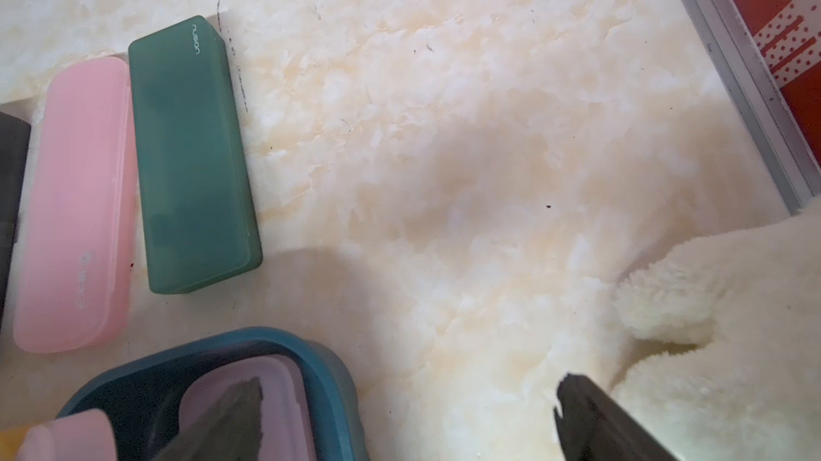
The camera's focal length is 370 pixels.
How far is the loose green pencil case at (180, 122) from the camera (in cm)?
29.1
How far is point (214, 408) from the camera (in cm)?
8.2
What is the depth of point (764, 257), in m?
0.167
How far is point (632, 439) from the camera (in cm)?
7.4
